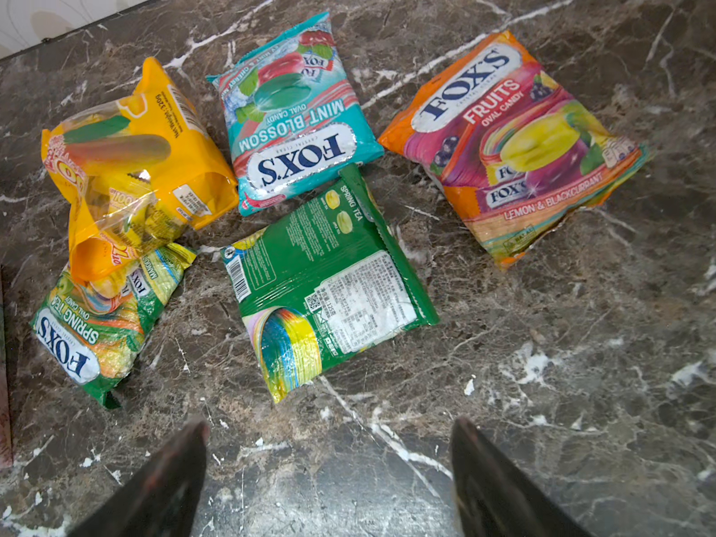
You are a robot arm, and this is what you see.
If the wrist rolled 180 degrees so the camera is upside down, would the green packet at (326,284) show up to the right or left of the yellow packet at (138,168)?
Left
If a vertical line through the gripper splits the frame and I delete the piece holding the yellow packet at (138,168), is it the left or right piece that gets deleted?
Left
